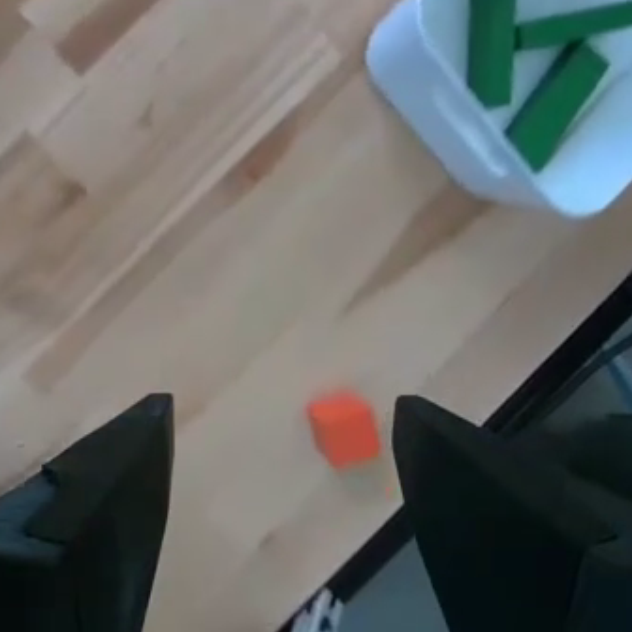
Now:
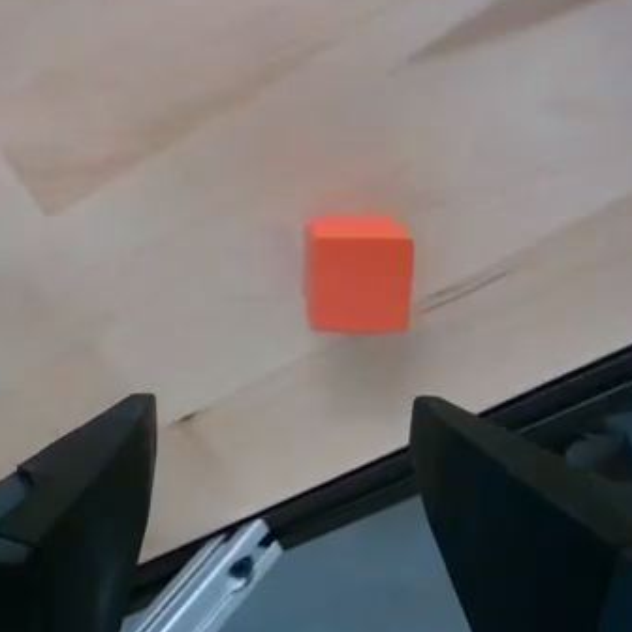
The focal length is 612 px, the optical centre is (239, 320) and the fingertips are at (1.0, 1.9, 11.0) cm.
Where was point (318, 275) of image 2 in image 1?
[328, 437]
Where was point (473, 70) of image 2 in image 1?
[372, 312]
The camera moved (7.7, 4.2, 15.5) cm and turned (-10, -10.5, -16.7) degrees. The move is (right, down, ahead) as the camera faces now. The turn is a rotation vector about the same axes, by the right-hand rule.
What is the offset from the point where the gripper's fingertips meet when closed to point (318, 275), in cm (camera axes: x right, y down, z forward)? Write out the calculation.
In image 1: (328, 437)
Lens distortion: small
With the camera's turn undone = (328, 437) rotated by (10, 10.5, 16.7) degrees = (419, 370)
Disparity in x = 419 - 318 = 101 px
Pixels from centre = 419 - 239 = 180 px
Depth = (focal length × move right - pixels from centre × move ahead) / disparity = (612 × 7.7 - 180 × 15.5) / 101 = (4712.4 - 2790) / 101 = 1922.4 / 101 = 19.0 cm
Right of the camera = (x - centre x) × depth / focal length = (318 - 239) × 19.0 / 612 = 2.5 cm
Down from the camera = (y - centre y) × depth / focal length = (275 - 320) × 19.0 / 612 = -1.4 cm
Offset = (right, down, depth) - fingertips = (2.5, -1.4, 19.0) - (1.0, 1.9, 11.0) = (1.5, -3.3, 8.0) cm
Would the fingertips close on that exact spot? no
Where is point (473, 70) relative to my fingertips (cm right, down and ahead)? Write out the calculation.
In image 1: (372, 312)
Lens distortion: small
With the camera's turn undone = (372, 312) rotated by (10, 10.5, 16.7) degrees = (509, 260)
Disparity in y = 260 - 70 = 190 px
Pixels from centre = 260 - 320 = -60 px
Depth = (focal length × move down - pixels from centre × move ahead) / disparity = (612 × 4.2 - (-60) × 15.5) / 190 = (2570.4 - (-930)) / 190 = 3500.4 / 190 = 18.4 cm
Right of the camera = (x - centre x) × depth / focal length = (473 - 239) × 18.4 / 612 = 7.0 cm
Down from the camera = (y - centre y) × depth / focal length = (70 - 320) × 18.4 / 612 = -7.5 cm
Offset = (right, down, depth) - fingertips = (7.0, -7.5, 18.4) - (1.0, 1.9, 11.0) = (6.0, -9.4, 7.4) cm
Would the fingertips close on that exact spot? no
